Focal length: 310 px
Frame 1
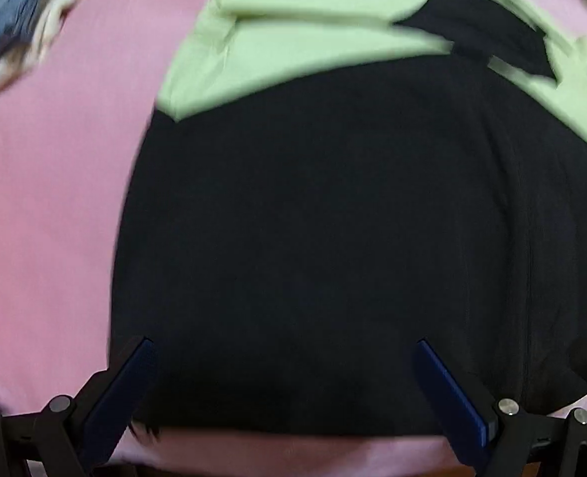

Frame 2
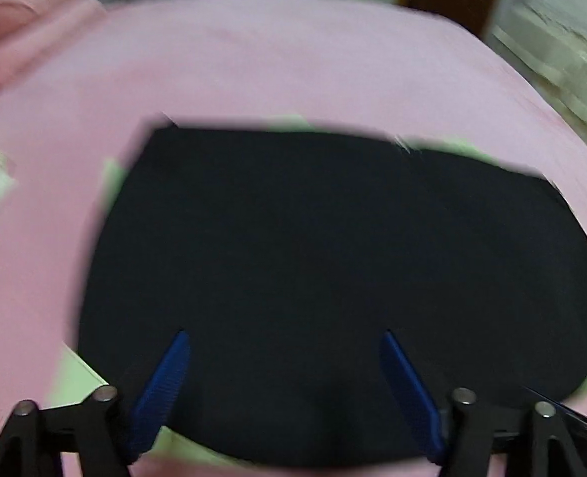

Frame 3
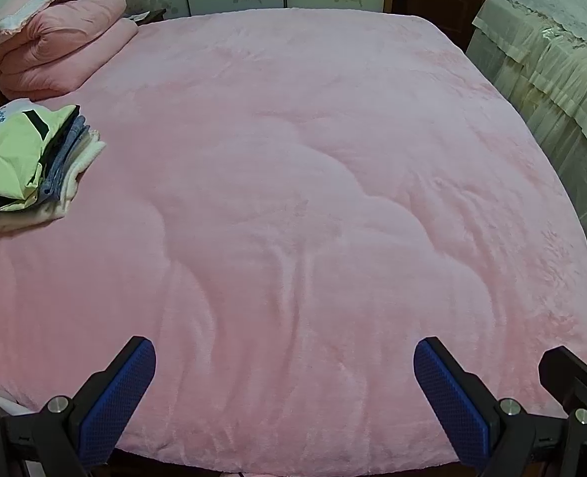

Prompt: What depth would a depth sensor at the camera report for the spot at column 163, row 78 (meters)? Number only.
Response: 0.810

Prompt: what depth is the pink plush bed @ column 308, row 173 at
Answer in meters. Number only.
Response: 0.563

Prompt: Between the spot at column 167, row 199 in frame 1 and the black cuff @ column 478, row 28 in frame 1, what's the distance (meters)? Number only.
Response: 0.342

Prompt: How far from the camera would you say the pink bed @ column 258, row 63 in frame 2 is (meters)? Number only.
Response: 0.489

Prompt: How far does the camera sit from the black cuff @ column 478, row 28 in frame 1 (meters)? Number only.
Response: 0.226

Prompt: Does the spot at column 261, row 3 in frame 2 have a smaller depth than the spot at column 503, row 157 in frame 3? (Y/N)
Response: N

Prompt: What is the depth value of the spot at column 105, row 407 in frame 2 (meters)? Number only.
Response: 0.060

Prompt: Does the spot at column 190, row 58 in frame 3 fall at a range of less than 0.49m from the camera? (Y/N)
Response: N

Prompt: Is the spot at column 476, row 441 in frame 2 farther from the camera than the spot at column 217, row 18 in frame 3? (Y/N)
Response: N

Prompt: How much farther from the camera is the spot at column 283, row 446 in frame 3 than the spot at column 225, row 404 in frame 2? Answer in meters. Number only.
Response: 0.174

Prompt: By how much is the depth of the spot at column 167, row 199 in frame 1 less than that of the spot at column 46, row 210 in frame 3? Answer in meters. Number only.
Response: 0.322

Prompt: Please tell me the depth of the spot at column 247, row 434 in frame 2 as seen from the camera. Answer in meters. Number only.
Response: 0.154

